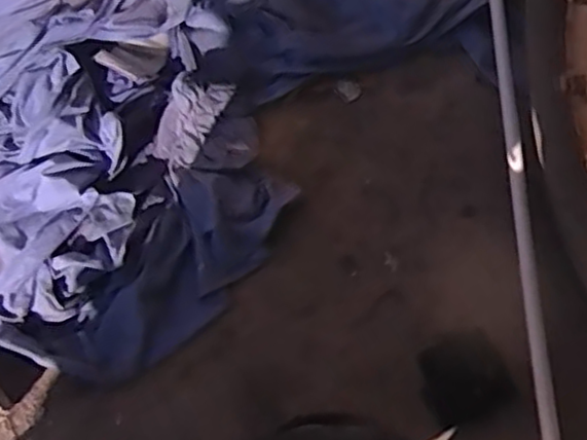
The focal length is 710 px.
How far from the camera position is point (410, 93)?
100.0cm

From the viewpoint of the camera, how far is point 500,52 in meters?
0.969

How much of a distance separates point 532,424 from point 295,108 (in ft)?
1.689

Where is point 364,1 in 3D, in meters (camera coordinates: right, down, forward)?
(0.105, -0.324, 1.027)

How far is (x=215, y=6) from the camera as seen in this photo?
40.55 inches

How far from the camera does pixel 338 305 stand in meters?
0.926

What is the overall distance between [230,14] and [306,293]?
0.423m

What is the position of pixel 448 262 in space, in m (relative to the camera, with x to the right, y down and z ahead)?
(0.204, 0.056, 0.925)

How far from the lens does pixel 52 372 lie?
0.897 m

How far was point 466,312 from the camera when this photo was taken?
887 millimetres

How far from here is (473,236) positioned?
0.934 meters

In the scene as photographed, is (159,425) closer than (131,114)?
Yes

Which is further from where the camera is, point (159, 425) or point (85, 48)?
point (85, 48)

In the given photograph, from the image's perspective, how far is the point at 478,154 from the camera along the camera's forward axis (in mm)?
966

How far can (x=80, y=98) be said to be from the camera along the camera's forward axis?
931 millimetres

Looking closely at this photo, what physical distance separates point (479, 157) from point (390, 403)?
35.3 cm

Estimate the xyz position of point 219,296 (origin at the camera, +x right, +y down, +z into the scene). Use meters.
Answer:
(-0.095, 0.098, 0.927)

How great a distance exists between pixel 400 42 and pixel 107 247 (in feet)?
1.633

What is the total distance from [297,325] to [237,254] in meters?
0.119

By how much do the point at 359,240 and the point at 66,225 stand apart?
379 mm
